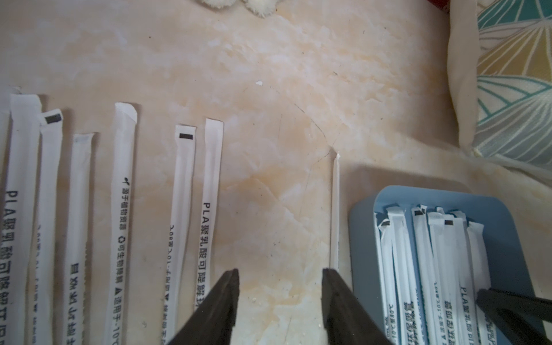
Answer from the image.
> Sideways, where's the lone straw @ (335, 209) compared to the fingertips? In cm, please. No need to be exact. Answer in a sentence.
Centering the tool tip on the lone straw @ (335, 209) calls for a sideways translation of 6 cm right.
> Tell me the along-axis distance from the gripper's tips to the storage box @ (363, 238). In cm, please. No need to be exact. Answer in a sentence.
The approach depth from the fingertips to the storage box @ (363, 238) is about 6 cm.
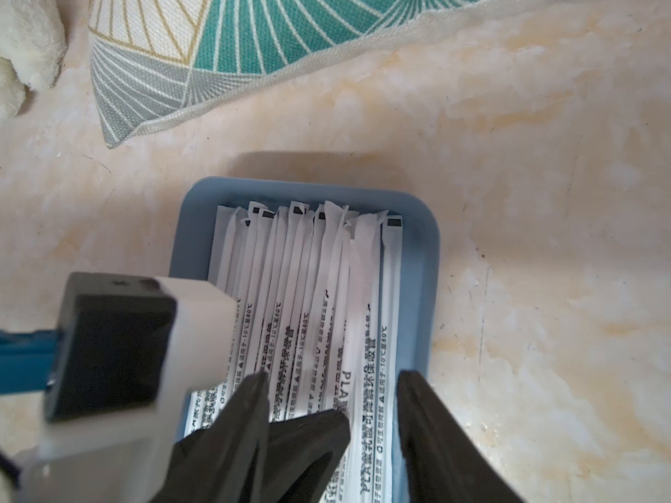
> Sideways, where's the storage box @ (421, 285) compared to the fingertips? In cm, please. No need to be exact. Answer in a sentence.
Centering the tool tip on the storage box @ (421, 285) calls for a sideways translation of 6 cm right.
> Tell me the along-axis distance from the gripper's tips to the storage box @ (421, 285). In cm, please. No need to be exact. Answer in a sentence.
The approach depth from the fingertips to the storage box @ (421, 285) is about 11 cm.
